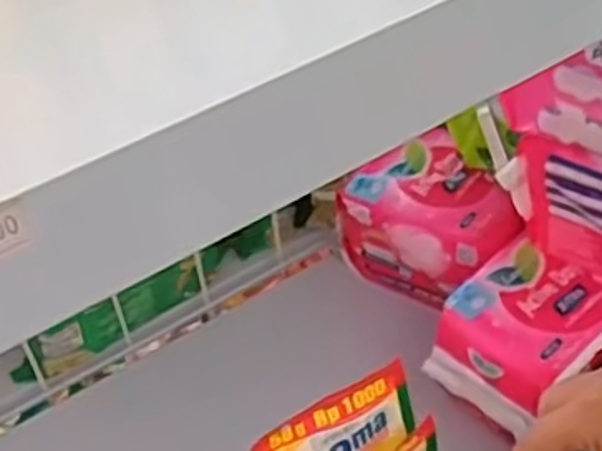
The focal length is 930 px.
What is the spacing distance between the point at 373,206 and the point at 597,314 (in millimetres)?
166

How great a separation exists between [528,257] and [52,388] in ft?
1.07

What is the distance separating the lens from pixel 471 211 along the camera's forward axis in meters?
0.60

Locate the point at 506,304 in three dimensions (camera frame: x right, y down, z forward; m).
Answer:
(0.122, 0.047, 0.548)

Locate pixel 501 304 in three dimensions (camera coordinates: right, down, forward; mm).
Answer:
(119, 47, 546)

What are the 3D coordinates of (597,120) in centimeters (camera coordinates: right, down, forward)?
(16.1, -5.7, 49.6)

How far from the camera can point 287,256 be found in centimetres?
70.5

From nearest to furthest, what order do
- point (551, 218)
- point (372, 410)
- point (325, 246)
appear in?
point (372, 410)
point (551, 218)
point (325, 246)

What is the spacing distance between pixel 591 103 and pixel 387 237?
0.602 feet

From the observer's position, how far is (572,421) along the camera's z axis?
397 millimetres

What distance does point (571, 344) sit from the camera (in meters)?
0.52

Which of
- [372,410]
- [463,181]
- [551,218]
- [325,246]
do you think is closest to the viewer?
[372,410]

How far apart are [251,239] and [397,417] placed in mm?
243

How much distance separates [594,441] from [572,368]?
12.3 centimetres

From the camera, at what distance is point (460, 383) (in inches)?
21.81

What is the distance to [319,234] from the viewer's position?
0.71 metres

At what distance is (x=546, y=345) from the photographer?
0.52 metres

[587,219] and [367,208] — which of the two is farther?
[367,208]

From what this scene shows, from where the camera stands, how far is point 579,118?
0.50 meters

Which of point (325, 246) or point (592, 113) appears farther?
point (325, 246)

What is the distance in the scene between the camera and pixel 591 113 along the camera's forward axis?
0.50 m

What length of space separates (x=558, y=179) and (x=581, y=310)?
0.08 meters

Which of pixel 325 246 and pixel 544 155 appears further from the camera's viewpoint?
pixel 325 246
